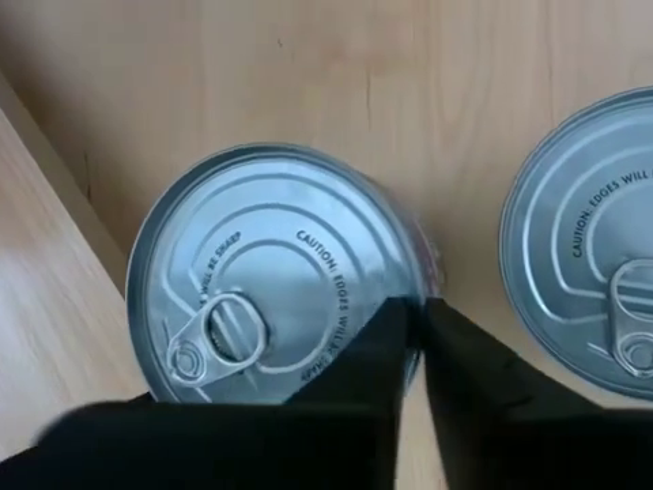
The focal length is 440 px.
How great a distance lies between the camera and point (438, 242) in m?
0.159

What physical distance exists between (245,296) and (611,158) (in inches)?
4.15

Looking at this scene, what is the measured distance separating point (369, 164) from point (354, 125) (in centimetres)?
1.6

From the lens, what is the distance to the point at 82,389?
16.0cm

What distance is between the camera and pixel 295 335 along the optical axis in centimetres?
11.2

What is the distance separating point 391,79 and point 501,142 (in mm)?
47

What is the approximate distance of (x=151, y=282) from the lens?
0.415ft

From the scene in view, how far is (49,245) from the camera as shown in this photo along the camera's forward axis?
0.542 feet

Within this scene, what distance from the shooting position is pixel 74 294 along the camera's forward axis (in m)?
0.161

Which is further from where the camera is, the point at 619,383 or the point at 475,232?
the point at 475,232

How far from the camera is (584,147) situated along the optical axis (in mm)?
116

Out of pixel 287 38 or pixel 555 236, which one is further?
pixel 287 38

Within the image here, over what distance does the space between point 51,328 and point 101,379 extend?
0.028 m

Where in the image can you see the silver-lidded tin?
(270, 294)

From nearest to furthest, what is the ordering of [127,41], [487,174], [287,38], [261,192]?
[261,192] → [487,174] → [287,38] → [127,41]

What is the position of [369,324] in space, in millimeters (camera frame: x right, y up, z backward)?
(9, -16, -90)

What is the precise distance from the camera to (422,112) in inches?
6.30

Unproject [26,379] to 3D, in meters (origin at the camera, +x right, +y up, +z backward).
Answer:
(-0.108, -0.049, -0.169)
